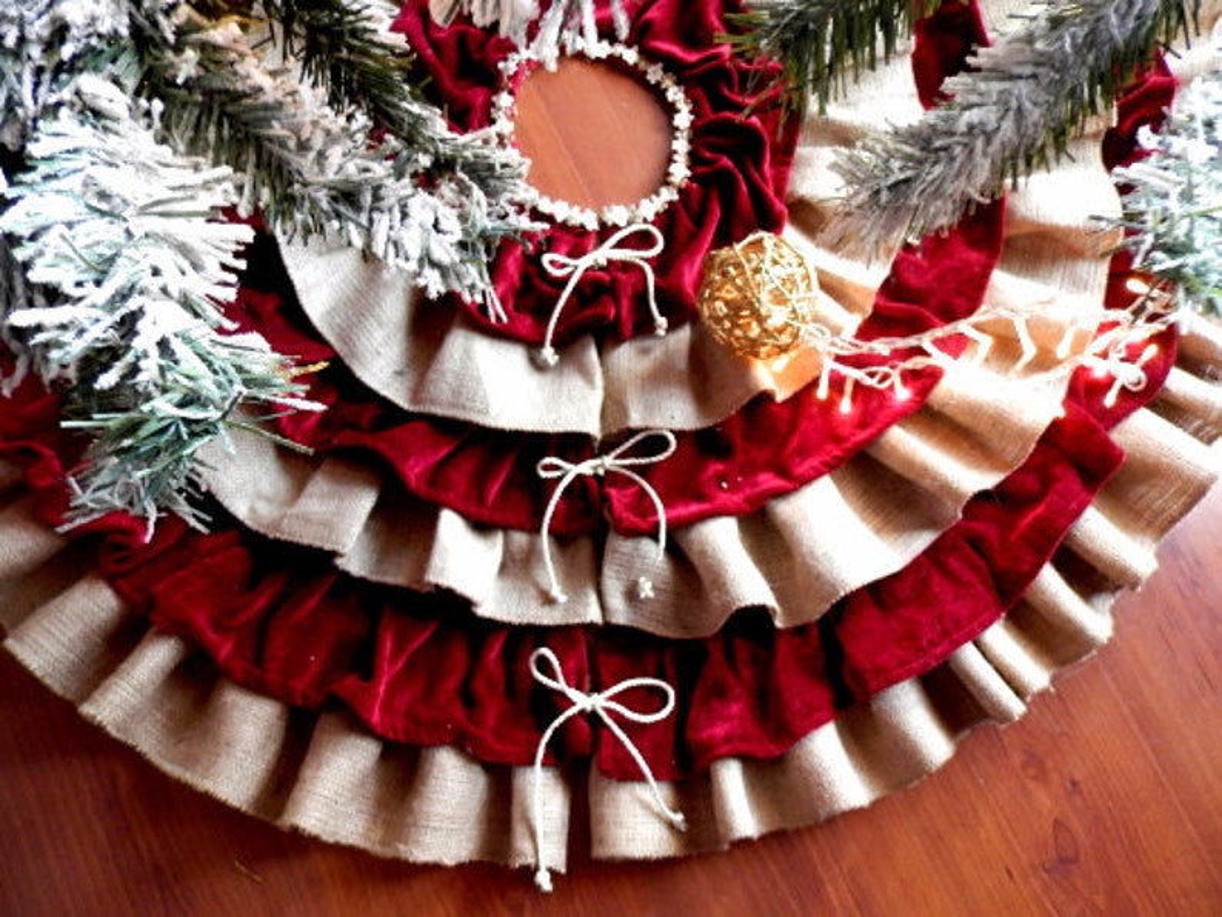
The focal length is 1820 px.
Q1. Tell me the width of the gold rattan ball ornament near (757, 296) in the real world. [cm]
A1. About 8.7 centimeters.

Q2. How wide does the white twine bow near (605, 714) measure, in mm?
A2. About 114 millimeters across.

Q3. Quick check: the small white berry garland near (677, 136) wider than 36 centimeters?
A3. No.

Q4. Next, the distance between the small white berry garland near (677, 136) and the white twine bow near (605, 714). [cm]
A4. I'd say 44.3 centimeters.

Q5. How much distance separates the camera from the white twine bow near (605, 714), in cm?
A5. I'd estimate 131.0 centimeters.

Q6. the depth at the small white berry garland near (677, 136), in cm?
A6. Maybe 139.7 centimeters.

